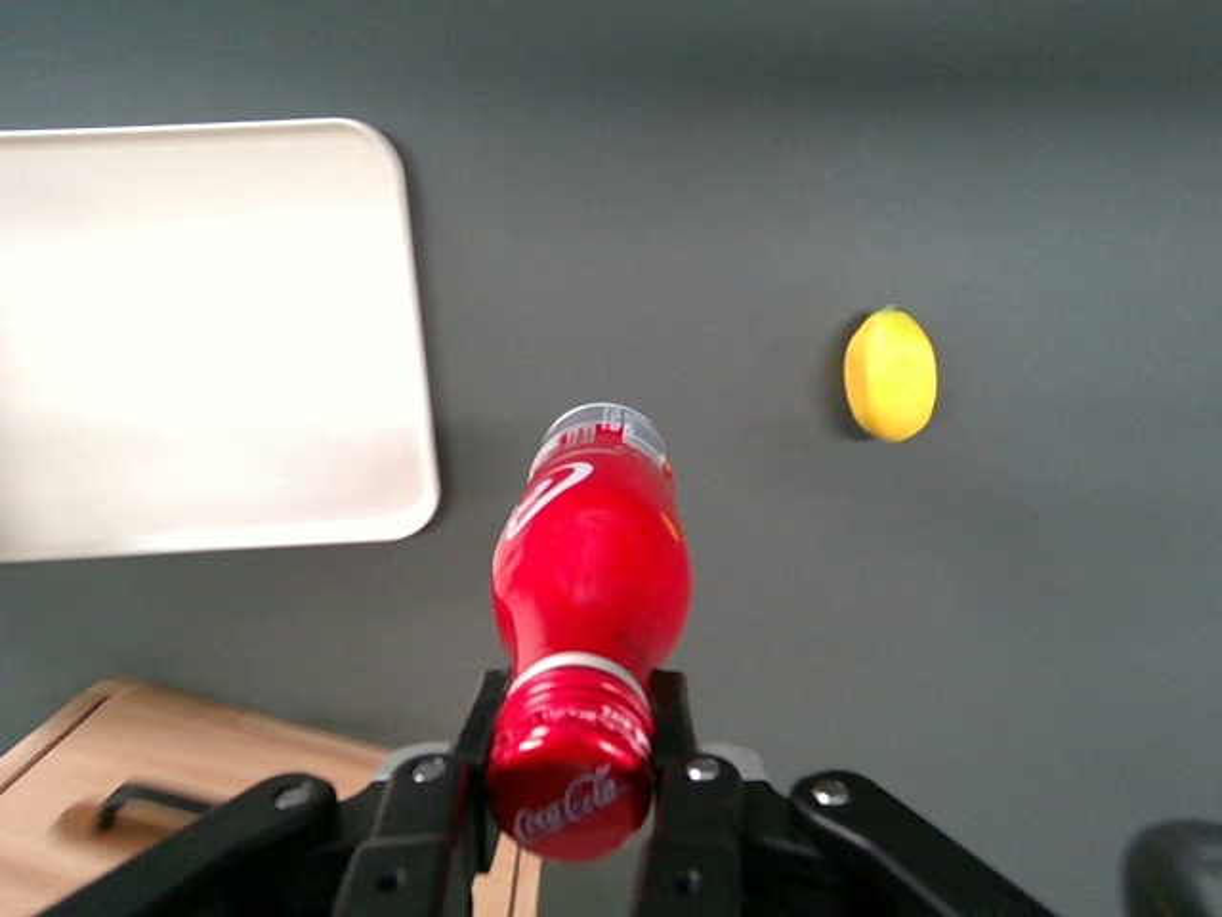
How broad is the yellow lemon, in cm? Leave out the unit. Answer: 5
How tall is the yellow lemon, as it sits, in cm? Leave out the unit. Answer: 5
